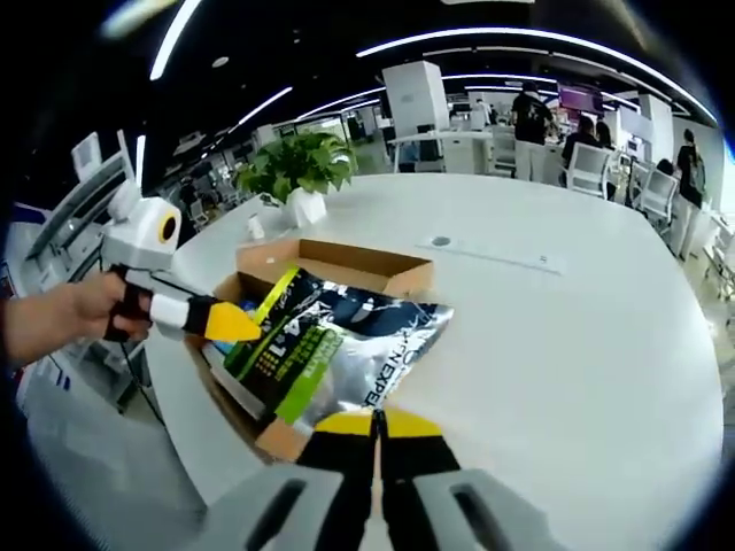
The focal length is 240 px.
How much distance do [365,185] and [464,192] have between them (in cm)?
45.3

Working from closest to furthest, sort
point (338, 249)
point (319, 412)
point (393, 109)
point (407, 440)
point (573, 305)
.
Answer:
1. point (407, 440)
2. point (319, 412)
3. point (573, 305)
4. point (338, 249)
5. point (393, 109)

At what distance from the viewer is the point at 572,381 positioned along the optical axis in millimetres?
199

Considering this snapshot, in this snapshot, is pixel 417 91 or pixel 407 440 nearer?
pixel 407 440

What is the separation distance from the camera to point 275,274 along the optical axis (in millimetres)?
358

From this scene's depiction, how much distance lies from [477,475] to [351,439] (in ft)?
0.14

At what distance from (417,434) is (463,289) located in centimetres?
30.8

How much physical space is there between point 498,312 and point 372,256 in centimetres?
21.4

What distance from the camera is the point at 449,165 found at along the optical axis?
8.974 feet

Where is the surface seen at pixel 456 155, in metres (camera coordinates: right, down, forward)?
(1.000, -1.784, 2.588)

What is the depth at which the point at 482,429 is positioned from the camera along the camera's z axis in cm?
19.8

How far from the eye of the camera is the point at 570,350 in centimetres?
22.9

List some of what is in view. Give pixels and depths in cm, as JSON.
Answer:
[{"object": "flat socket strip", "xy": [493, 253], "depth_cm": 41.4}, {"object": "box", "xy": [345, 258], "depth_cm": 42.3}, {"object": "pouch", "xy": [333, 344], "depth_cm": 16.5}, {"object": "potted plant", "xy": [293, 172], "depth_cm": 57.5}]

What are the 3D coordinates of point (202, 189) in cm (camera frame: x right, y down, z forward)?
(-454.7, -275.4, 462.6)

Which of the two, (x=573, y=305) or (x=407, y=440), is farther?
(x=573, y=305)

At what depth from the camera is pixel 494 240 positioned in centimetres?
44.6

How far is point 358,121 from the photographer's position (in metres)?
5.01

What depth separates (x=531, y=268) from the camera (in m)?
0.36
